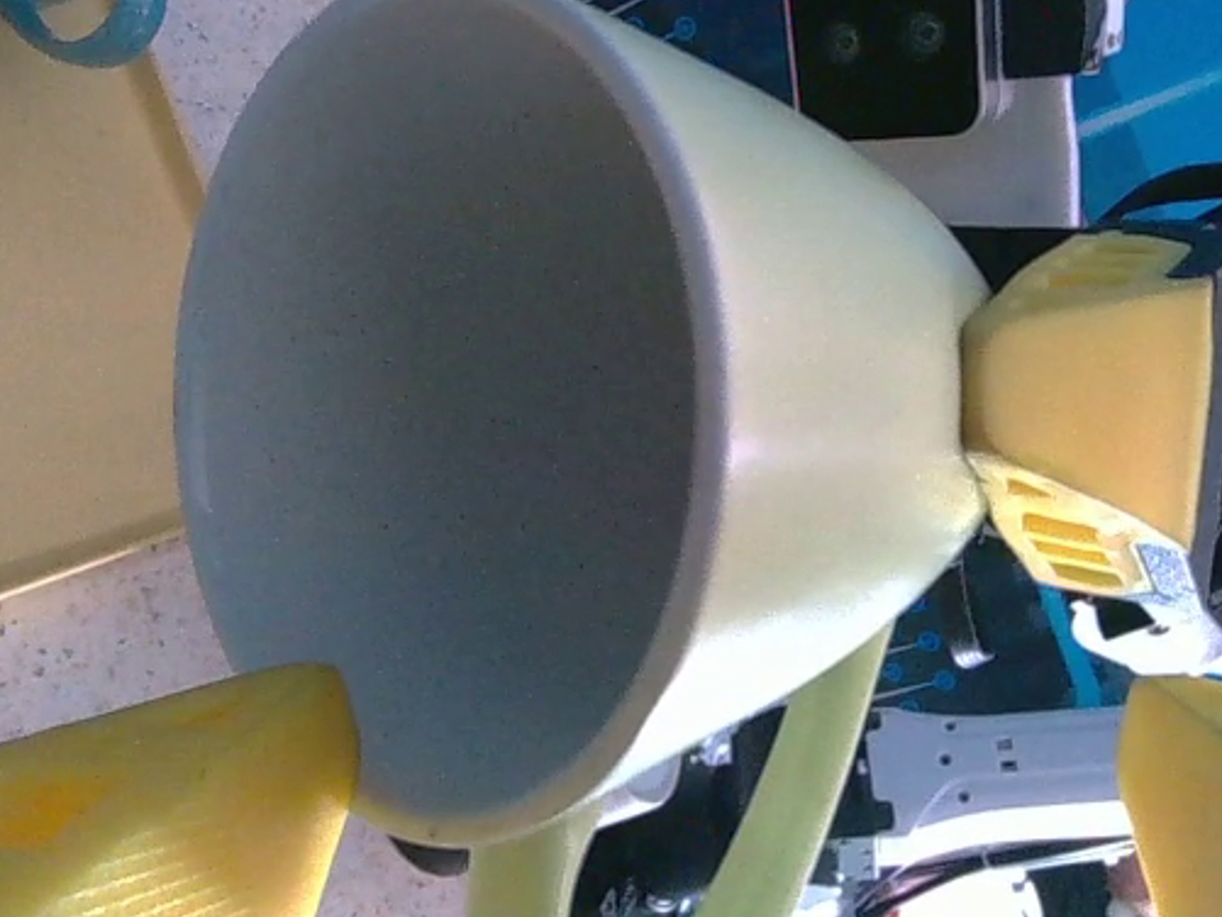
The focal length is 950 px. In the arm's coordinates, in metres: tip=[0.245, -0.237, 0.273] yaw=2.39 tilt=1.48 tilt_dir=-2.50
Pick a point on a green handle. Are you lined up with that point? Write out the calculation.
Green handle: pixel (520, 876)
Where the gripper would land if it went straight down: (732, 723)
Error right in the picture ~ 0.004 m
Error up in the picture ~ -0.009 m
Picture right, in the arm's axes = (cos(yaw), sin(yaw)) = (cos(2.39), sin(2.39)) = (-0.731, 0.683)
Picture up, in the arm's axes = (-sin(yaw), cos(yaw)) = (-0.683, -0.731)
Move = error right * picture right + error up * picture up = 0.004 * (-0.731, 0.683) + (-0.009) * (-0.683, -0.731) = (0.003, 0.009) m
Goal = tip + move = (0.245, -0.237) + (0.003, 0.009) = (0.248, -0.228) m
Length of the move = sqrt(0.003**2 + 0.009**2) = 0.009 m
Lined up (within 0.02 m)? 0.009 < 0.02, so yes
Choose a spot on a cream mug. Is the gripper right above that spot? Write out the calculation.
Cream mug: pixel (569, 447)
Where the gripper would land if it went straight down: (732, 723)
Error right in the picture ~ -0.005 m
Error up in the picture ~ 0.046 m
Picture right, in the arm's axes = (cos(yaw), sin(yaw)) = (cos(2.39), sin(2.39)) = (-0.731, 0.683)
Picture up, in the arm's axes = (-sin(yaw), cos(yaw)) = (-0.683, -0.731)
Move = error right * picture right + error up * picture up = -0.005 * (-0.731, 0.683) + 0.046 * (-0.683, -0.731) = (-0.028, -0.037) m
Goal = tip + move = (0.245, -0.237) + (-0.028, -0.037) = (0.217, -0.274) m
Length of the move = sqrt((-0.028)**2 + (-0.037)**2) = 0.046 m
Lined up (within 0.02 m)? 0.046 >= 0.02, so no
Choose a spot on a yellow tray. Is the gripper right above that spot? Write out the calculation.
Yellow tray: pixel (71, 191)
Where the gripper would land if it went straight down: (732, 723)
Error right in the picture ~ -0.046 m
Error up in the picture ~ 0.256 m
Picture right, in the arm's axes = (cos(yaw), sin(yaw)) = (cos(2.39), sin(2.39)) = (-0.731, 0.683)
Picture up, in the arm's axes = (-sin(yaw), cos(yaw)) = (-0.683, -0.731)
Move = error right * picture right + error up * picture up = -0.046 * (-0.731, 0.683) + 0.256 * (-0.683, -0.731) = (-0.141, -0.219) m
Goal = tip + move = (0.245, -0.237) + (-0.141, -0.219) = (0.104, -0.456) m
Length of the move = sqrt((-0.141)**2 + (-0.219)**2) = 0.260 m
Lined up (within 0.02 m)? 0.260 >= 0.02, so no
